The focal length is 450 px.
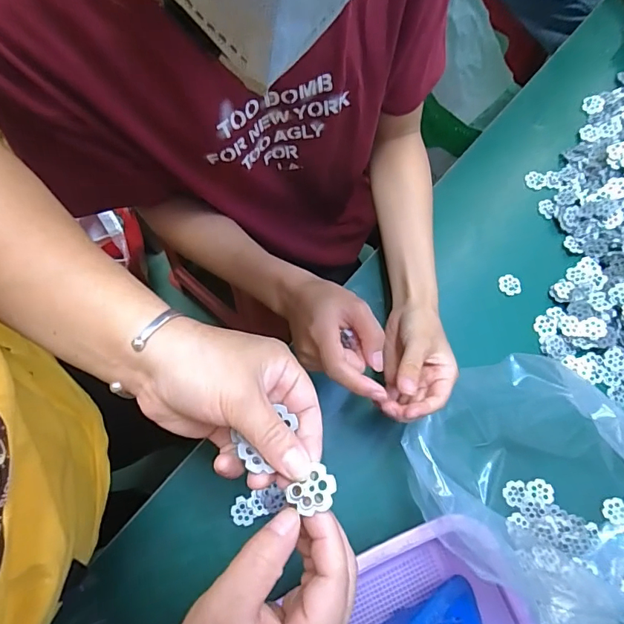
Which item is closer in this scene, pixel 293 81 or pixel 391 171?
pixel 293 81

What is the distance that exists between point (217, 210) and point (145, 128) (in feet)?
0.408

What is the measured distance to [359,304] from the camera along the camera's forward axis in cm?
37.5

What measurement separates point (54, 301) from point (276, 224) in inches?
13.76

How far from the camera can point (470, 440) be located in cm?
47.1

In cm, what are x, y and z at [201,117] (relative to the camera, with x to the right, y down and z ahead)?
(-8.7, -15.3, 35.2)

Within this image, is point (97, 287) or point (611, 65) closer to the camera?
point (97, 287)

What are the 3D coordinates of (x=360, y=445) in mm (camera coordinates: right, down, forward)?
(51, 141, 474)

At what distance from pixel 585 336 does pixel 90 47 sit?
0.546 metres

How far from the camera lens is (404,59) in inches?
15.15

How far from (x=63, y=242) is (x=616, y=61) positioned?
0.754m

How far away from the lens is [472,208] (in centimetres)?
55.5

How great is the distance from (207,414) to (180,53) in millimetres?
239

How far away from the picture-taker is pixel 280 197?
1.719ft

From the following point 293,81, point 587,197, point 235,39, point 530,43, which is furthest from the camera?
point 530,43

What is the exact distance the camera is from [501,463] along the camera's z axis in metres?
0.476

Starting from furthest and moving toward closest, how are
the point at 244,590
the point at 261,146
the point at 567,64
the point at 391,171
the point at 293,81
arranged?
the point at 567,64, the point at 391,171, the point at 261,146, the point at 293,81, the point at 244,590

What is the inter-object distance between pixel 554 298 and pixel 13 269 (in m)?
0.531

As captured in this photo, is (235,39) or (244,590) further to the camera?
(244,590)

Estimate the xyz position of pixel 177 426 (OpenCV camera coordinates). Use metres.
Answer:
(-0.076, 0.065, 0.253)

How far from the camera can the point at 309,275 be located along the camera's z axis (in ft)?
1.342

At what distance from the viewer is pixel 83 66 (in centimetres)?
29.4

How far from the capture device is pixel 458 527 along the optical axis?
384mm
